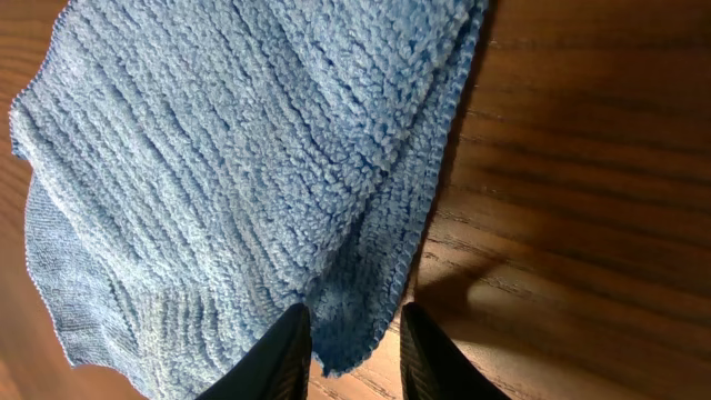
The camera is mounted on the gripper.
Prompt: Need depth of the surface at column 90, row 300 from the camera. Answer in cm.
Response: 18.8 centimeters

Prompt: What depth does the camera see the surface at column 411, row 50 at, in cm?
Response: 7.2 centimeters

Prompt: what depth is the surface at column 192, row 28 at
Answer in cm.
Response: 9.7 centimeters

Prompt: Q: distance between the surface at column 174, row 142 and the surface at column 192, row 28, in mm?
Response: 33 millimeters

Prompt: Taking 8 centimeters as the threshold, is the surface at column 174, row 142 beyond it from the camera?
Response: Yes

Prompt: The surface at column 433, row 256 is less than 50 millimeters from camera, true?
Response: No

